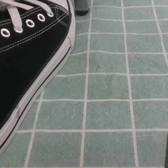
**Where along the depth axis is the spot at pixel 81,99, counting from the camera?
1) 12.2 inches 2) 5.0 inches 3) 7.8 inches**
1)

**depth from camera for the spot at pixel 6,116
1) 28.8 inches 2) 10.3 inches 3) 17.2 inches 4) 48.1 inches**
2)

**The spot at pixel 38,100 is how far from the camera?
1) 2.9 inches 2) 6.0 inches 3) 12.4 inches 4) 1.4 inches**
3)

